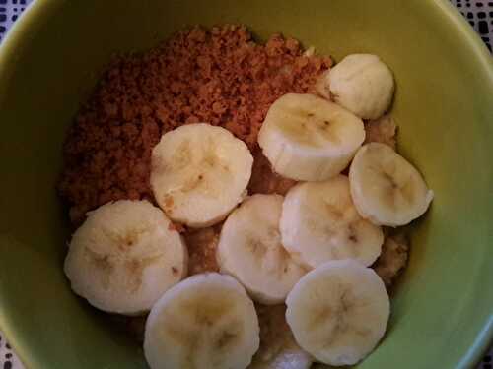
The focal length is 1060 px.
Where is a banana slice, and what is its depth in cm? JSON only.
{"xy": [125, 257], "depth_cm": 27.9}
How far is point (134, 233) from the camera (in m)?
0.281
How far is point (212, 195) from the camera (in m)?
0.285
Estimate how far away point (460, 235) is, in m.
0.270
